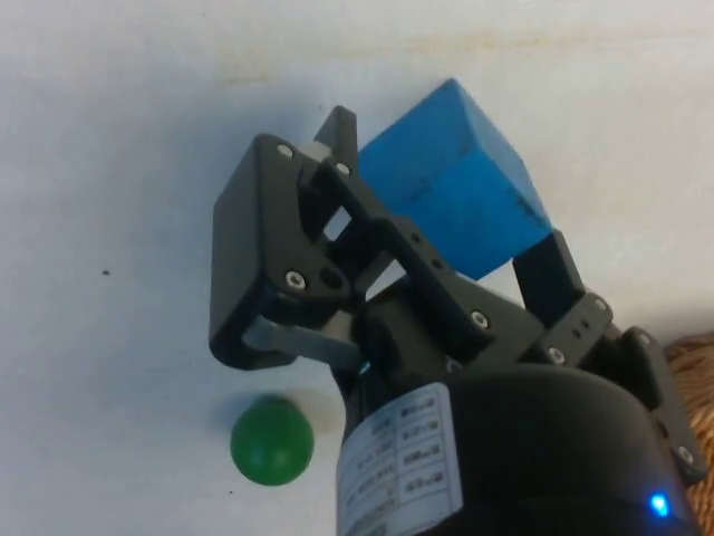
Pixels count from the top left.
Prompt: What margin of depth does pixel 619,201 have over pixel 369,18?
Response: 61 millimetres

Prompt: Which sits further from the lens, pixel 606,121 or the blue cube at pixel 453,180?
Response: pixel 606,121

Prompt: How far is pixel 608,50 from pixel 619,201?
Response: 71 millimetres

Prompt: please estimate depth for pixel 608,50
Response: 251 millimetres

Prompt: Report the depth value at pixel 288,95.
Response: 253 millimetres

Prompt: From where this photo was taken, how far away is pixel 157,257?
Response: 299 millimetres

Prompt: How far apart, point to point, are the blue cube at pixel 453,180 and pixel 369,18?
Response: 66 millimetres

